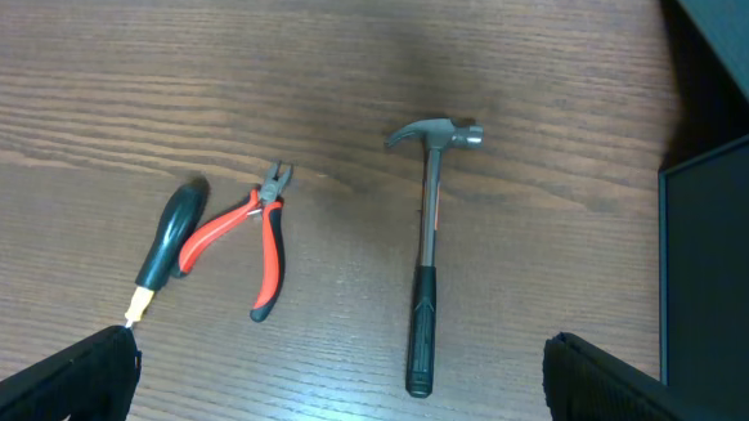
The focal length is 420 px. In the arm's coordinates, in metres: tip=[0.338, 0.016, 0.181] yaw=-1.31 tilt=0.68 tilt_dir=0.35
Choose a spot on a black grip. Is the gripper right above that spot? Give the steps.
Black grip: pixel (424, 301)
Spot straight below the gripper: (362, 318)
Gap right in the image ≈ 0.040 m
Gap up in the image ≈ 0.012 m
Image right, in the arm's axes = (cos(yaw), sin(yaw)) = (cos(-1.31), sin(-1.31)) = (0.258, -0.966)
Image up, in the arm's axes = (-sin(yaw), cos(yaw)) = (0.966, 0.258)
Move = gap right * image right + gap up * image up = 0.040 * (0.258, -0.966) + 0.012 * (0.966, 0.258) = (0.022, -0.036) m
Goal = tip + move = (0.338, 0.016) + (0.022, -0.036) = (0.360, -0.020) m
Distance to move = sqrt(0.022^2 + (-0.036)^2) = 0.042 m
Lined up (within 0.02 m)? 0.042 >= 0.02, so no
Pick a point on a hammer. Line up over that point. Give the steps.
Hammer: pixel (440, 135)
Spot straight below the gripper: (362, 318)
Gap right in the image ≈ 0.056 m
Gap up in the image ≈ 0.124 m
Image right, in the arm's axes = (cos(yaw), sin(yaw)) = (cos(-1.31), sin(-1.31)) = (0.258, -0.966)
Image up, in the arm's axes = (-sin(yaw), cos(yaw)) = (0.966, 0.258)
Move = gap right * image right + gap up * image up = 0.056 * (0.258, -0.966) + 0.124 * (0.966, 0.258) = (0.134, -0.022) m
Goal = tip + move = (0.338, 0.016) + (0.134, -0.022) = (0.472, -0.006) m
Distance to move = sqrt(0.134^2 + (-0.022)^2) = 0.136 m
Lined up before the move (within 0.02 m)? 0.136 >= 0.02, so no
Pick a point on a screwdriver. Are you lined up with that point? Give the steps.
Screwdriver: pixel (180, 216)
Spot straight below the gripper: (362, 318)
Gap right in the image ≈ -0.124 m
Gap up in the image ≈ 0.067 m
Image right, in the arm's axes = (cos(yaw), sin(yaw)) = (cos(-1.31), sin(-1.31)) = (0.258, -0.966)
Image up, in the arm's axes = (-sin(yaw), cos(yaw)) = (0.966, 0.258)
Move = gap right * image right + gap up * image up = -0.124 * (0.258, -0.966) + 0.067 * (0.966, 0.258) = (0.033, 0.137) m
Goal = tip + move = (0.338, 0.016) + (0.033, 0.137) = (0.371, 0.153) m
Distance to move = sqrt(0.033^2 + 0.137^2) = 0.141 m
Lined up (within 0.02 m)? 0.141 >= 0.02, so no
